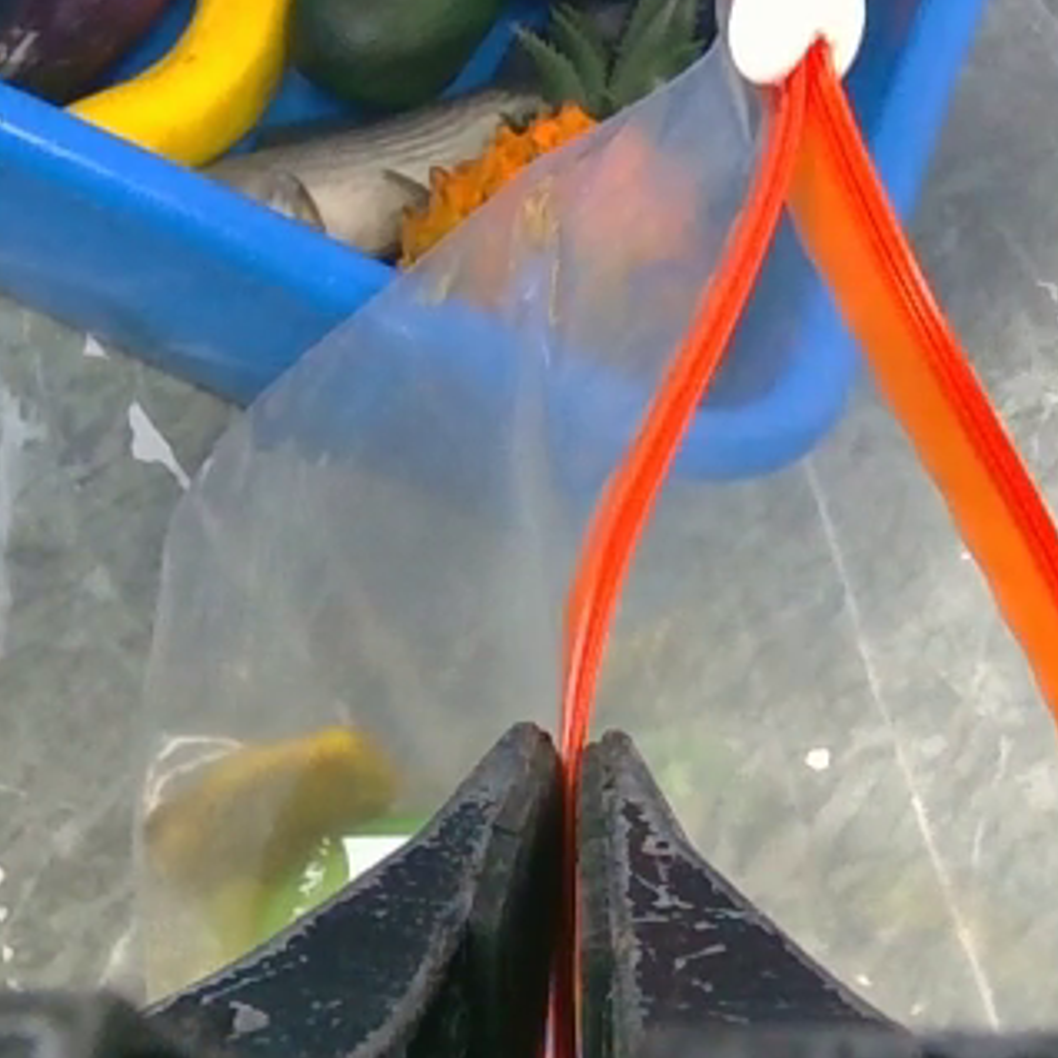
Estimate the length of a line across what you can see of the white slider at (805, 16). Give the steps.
Actual size ≈ 1.8 cm
Endpoints: (720, 16), (863, 16)
Size in pixels = 863 - 720 = 143 px
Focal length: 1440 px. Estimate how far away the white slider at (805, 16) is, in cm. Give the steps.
Depth = focal length · actual size / size in pixels = 1440 · 1.8 / 143 = 18.1 cm
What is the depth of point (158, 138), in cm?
44.1
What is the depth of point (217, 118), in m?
0.452
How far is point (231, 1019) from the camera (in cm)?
7.6
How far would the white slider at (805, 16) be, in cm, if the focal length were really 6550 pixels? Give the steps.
Depth = focal length · actual size / size in pixels = 6550 · 1.8 / 143 = 82.4 cm
